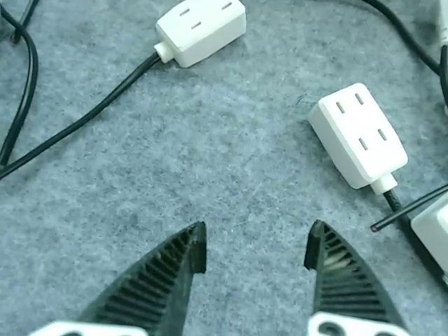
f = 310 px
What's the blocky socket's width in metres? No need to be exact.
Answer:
approx. 0.03 meters
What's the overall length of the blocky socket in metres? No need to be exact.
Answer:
approx. 0.06 meters
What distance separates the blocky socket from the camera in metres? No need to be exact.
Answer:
approx. 0.16 meters
